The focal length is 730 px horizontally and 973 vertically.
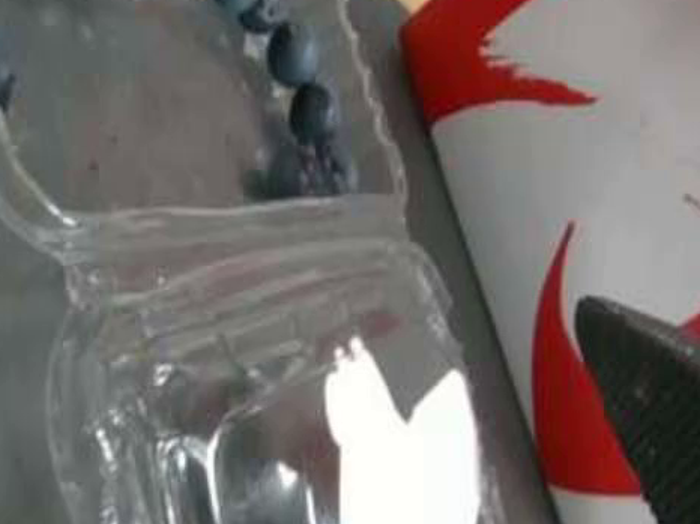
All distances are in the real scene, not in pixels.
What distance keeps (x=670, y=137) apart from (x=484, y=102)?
0.336 ft

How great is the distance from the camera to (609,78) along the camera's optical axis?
0.392 meters

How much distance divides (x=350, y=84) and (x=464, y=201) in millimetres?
177

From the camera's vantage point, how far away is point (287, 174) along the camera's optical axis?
26.2 centimetres

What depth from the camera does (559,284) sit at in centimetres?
38.4

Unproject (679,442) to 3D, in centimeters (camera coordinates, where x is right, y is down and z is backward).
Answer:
(4.2, 1.8, -10.6)

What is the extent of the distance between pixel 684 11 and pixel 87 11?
0.288 m

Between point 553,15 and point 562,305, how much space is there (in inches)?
4.89

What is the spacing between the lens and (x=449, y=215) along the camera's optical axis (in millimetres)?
434

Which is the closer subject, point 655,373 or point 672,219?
point 655,373

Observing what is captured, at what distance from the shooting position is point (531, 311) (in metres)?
0.392

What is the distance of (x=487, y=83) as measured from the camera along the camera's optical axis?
0.440 metres

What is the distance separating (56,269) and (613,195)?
0.291 metres

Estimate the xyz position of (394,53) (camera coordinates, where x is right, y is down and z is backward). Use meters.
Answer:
(0.025, -0.100, -0.483)

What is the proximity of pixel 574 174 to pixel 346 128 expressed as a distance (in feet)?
0.548

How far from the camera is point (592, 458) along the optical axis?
1.170 ft

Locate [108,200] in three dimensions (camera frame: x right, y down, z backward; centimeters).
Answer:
(-6.1, -1.2, -17.8)

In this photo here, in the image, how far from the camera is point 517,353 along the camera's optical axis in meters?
0.392

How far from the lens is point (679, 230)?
0.355 metres
